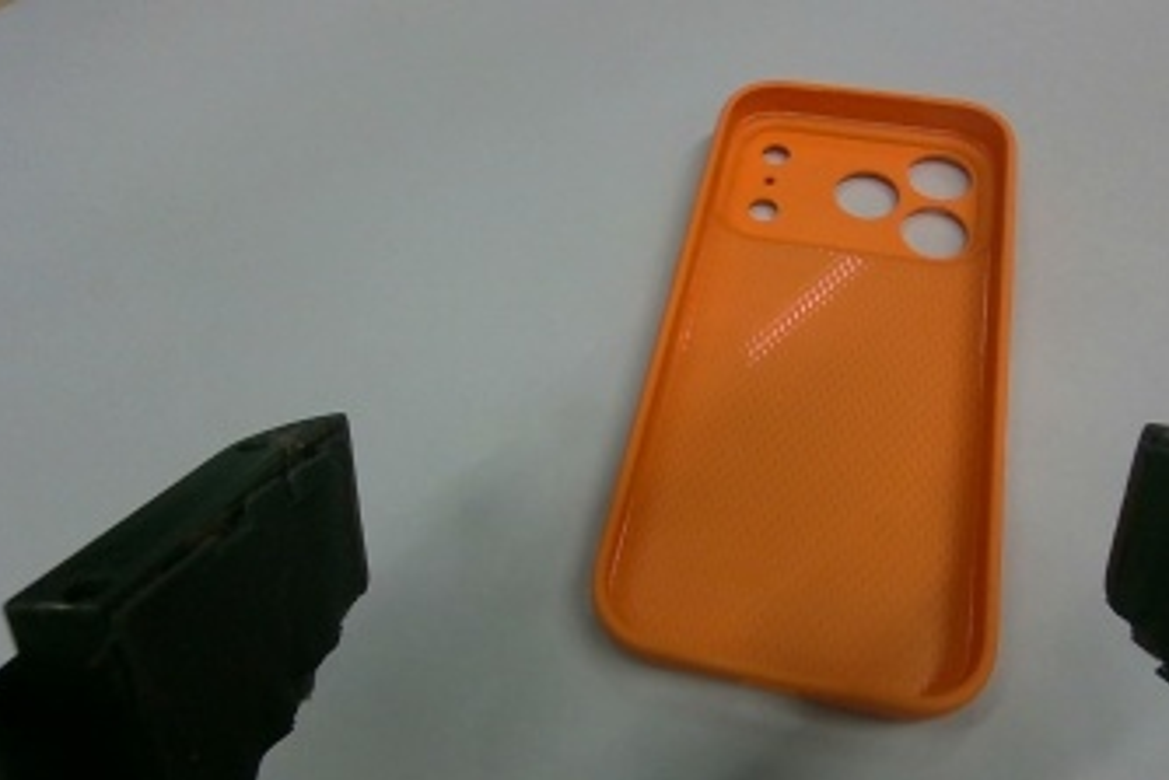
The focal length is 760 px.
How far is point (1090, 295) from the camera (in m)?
0.183
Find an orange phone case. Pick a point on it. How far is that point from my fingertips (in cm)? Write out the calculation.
Where the fingertips would meet: at (729, 471), depth ≈ 11.4 cm
Orange phone case: at (817, 396), depth ≈ 17.1 cm
Forward = object depth - fingertip depth = 17.1 - 11.4 = 5.7 cm
Right of the fingertips ≈ 2.5 cm
Down from the fingertips ≈ -1.3 cm
Total distance = √(forward² + right² + down²) = √(5.7² + 2.5² + (-1.3)²) = 6.4 cm
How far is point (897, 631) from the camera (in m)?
0.146
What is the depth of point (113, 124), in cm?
23.4
